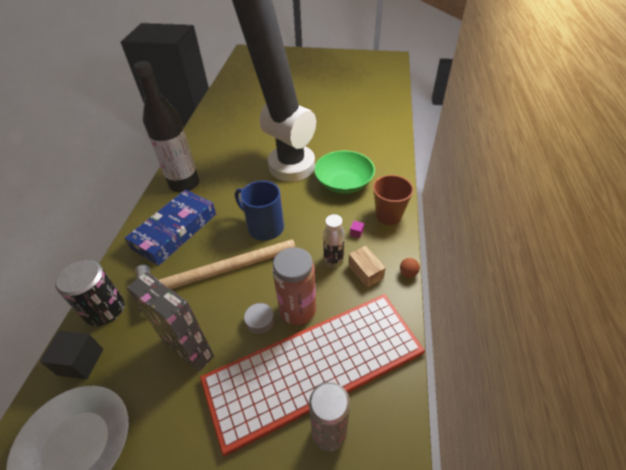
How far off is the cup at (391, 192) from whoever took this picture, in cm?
Maybe 89.9 centimeters.
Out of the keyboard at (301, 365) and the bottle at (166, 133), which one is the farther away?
My answer is the bottle.
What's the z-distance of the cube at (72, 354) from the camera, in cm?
64.7 centimeters, roughly.
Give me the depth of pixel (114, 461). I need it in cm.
Somewhere near 57.2 centimeters.
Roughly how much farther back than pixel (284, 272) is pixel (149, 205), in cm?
Something like 33.0 centimeters.
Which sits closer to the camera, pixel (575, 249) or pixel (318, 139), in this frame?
Pretty sure it's pixel (575, 249).
